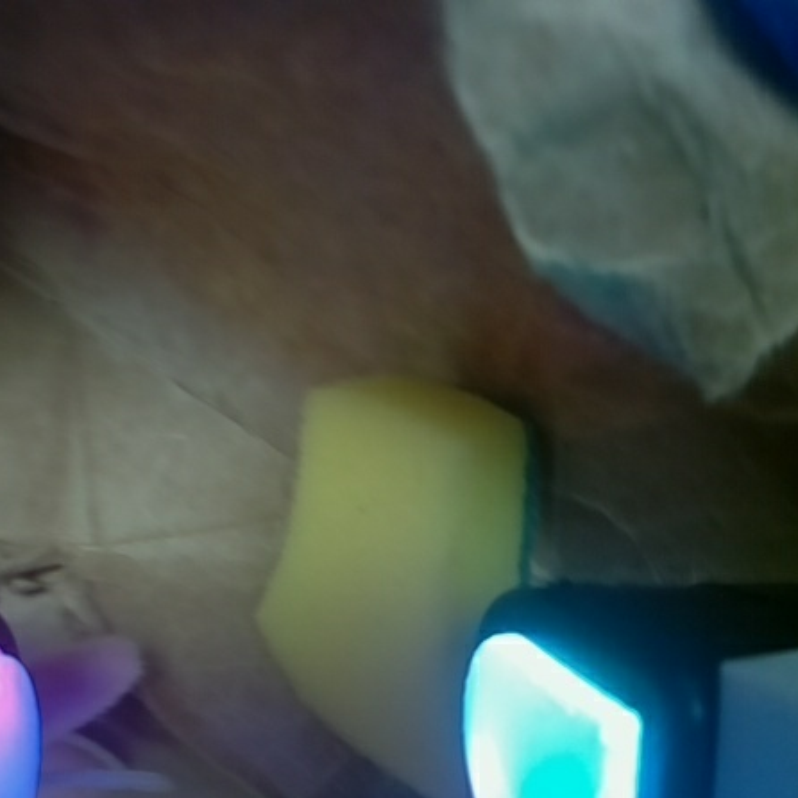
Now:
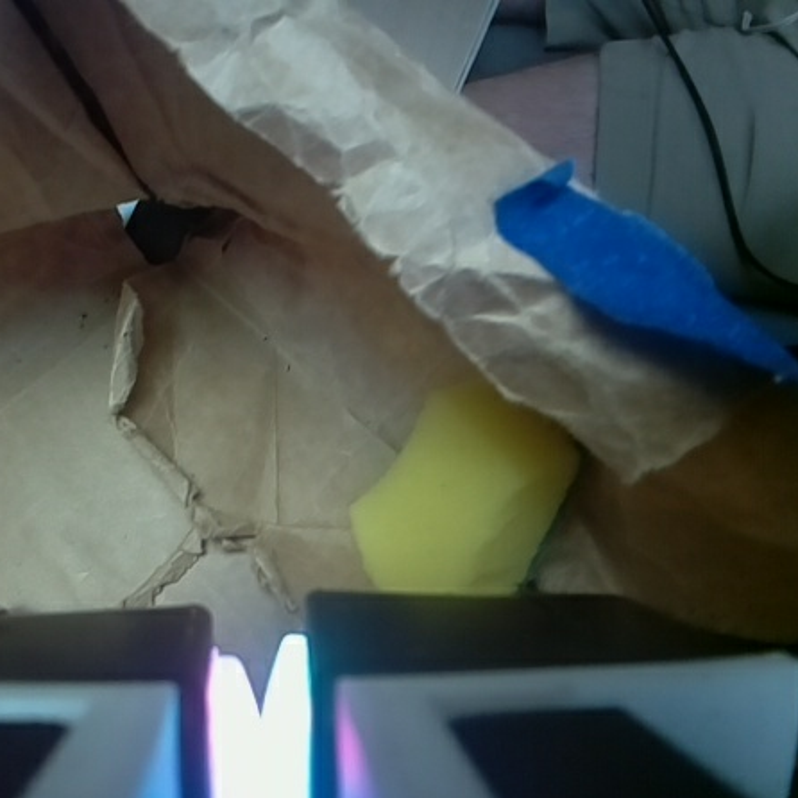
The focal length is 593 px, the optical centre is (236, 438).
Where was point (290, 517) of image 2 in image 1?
[111, 532]
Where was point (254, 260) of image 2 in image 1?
[22, 195]
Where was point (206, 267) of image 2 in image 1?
out of view
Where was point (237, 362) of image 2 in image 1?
[16, 335]
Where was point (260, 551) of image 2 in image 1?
[69, 588]
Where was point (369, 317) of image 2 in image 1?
[184, 258]
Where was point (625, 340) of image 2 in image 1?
moved
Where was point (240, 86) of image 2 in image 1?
out of view
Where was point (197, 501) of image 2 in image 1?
out of view
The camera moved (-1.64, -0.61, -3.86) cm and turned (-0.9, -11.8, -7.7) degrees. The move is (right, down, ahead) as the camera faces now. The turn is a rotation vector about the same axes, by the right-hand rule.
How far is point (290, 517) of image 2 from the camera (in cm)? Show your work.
Match in image 1: (111, 532)
Lens distortion: small
With the camera's turn undone = (111, 532) rotated by (0.9, 11.8, 7.7) degrees = (224, 511)
Disparity in x = 224 − 290 = -66 px
Pixels from centre = 224 − 236 = -12 px
Depth = (focal length × move right − pixels from centre × move ahead) ÷ disparity = (593 × (-1.64) − (-12) × (-3.86)) ÷ (-66) = (-972.52 − 46.32) ÷ (-66) = -1018.84 ÷ (-66) = 15.4 cm
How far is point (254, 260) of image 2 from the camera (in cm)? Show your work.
Match in image 1: (22, 195)
Lens distortion: small
With the camera's turn undone = (22, 195) rotated by (0.9, 11.8, 7.7) degrees = (184, 178)
Disparity in y = 178 − 260 = -82 px
Pixels from centre = 178 − 438 = -260 px
Depth = (focal length × move down − pixels from centre × move ahead) ÷ disparity = (593 × (-0.61) − (-260) × (-3.86)) ÷ (-82) = (-361.73 − 1003.6) ÷ (-82) = -1365.33 ÷ (-82) = 16.7 cm
